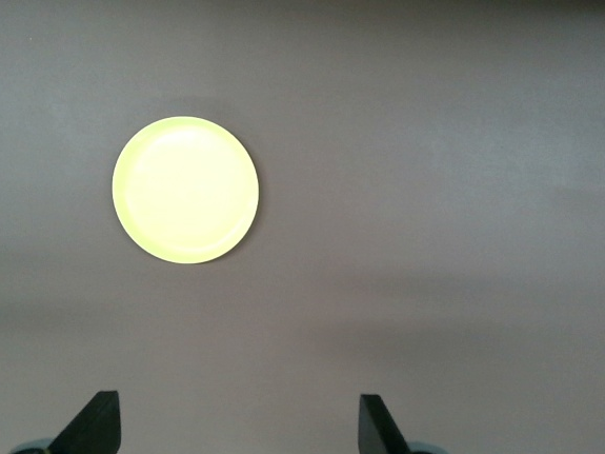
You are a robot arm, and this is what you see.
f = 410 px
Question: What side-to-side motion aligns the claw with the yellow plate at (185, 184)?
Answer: 9.6 centimetres left or so.

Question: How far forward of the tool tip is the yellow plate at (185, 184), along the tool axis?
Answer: The yellow plate at (185, 184): 38.0 centimetres.

